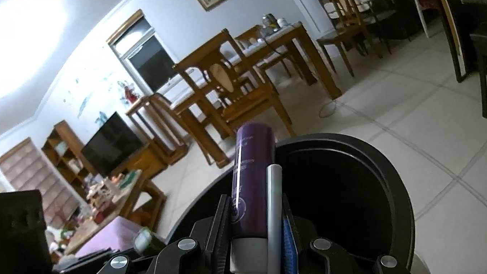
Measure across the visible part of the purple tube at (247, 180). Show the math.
Physical size ≈ 1.9 cm
Edge pixels: (233, 179), (266, 182)
Apparent size = √((266 − 233)² + (182 − 179)²) = 33 px
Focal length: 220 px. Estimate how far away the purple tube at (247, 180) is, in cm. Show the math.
Distance from the camera = focal length × physical size ÷ apparent size = 220 × 1.9 ÷ 33 = 12.7 cm
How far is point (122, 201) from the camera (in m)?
1.862
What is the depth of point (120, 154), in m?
3.408
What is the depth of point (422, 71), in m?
1.456
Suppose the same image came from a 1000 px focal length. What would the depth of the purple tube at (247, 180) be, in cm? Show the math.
Distance from the camera = focal length × physical size ÷ apparent size = 1000 × 1.9 ÷ 33 = 57.6 cm
